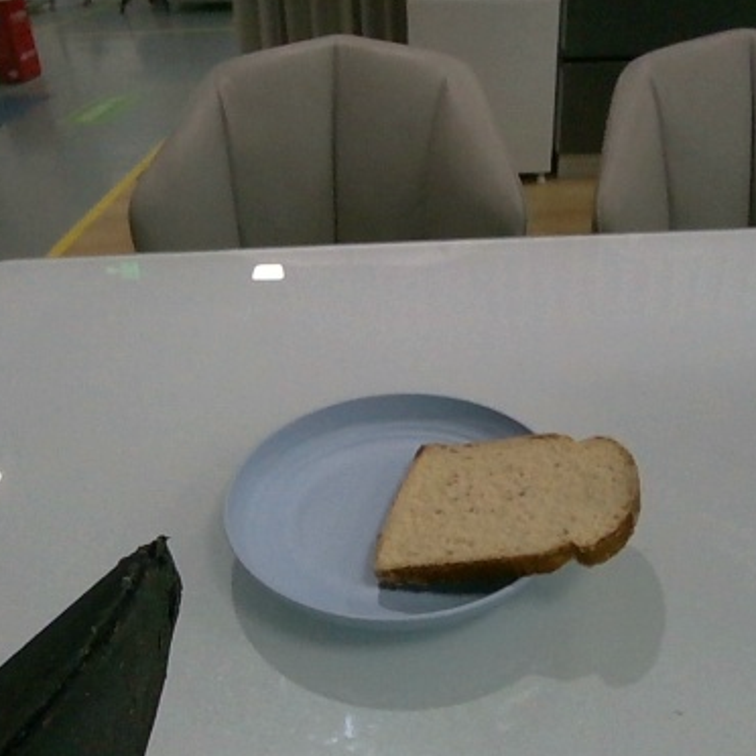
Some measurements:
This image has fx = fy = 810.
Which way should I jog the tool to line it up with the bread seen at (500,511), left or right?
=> The bread seen at (500,511) lies to the gripper's right.
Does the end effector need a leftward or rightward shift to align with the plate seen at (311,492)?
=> For alignment with the plate seen at (311,492), the direction of travel is left.
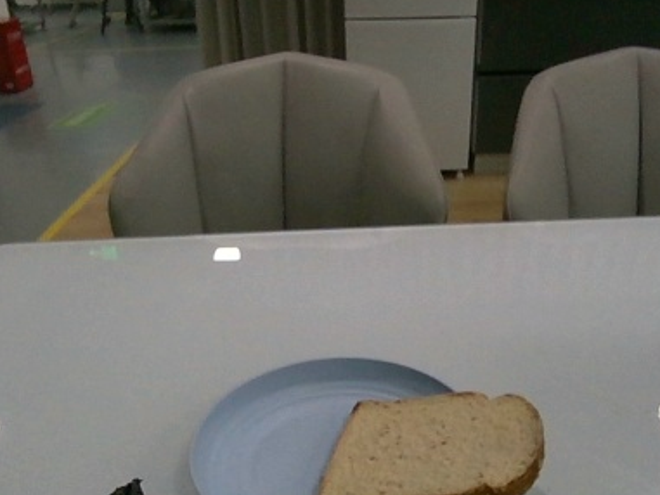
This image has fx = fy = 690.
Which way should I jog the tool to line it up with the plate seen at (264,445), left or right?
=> The plate seen at (264,445) lies to the gripper's left.
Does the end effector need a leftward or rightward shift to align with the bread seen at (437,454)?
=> For alignment with the bread seen at (437,454), the direction of travel is right.
